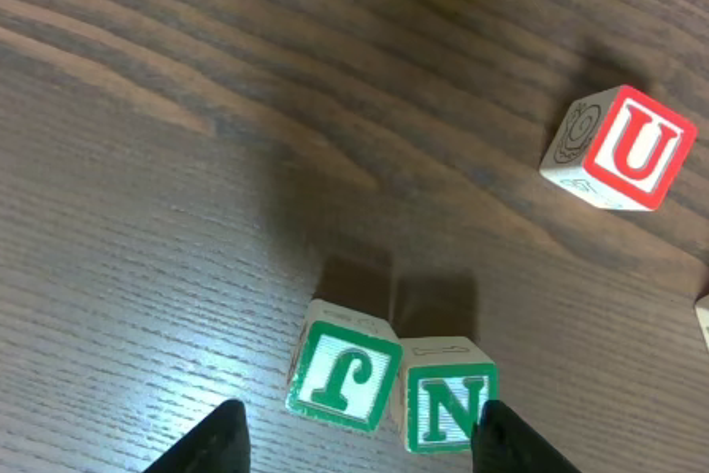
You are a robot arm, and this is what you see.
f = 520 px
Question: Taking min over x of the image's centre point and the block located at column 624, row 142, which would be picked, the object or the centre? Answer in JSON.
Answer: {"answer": "the centre"}

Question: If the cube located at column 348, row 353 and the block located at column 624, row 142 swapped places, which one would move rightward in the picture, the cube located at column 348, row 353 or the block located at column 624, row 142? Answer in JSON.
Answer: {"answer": "the cube"}

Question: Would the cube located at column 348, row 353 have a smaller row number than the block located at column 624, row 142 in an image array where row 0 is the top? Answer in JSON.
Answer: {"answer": "no"}

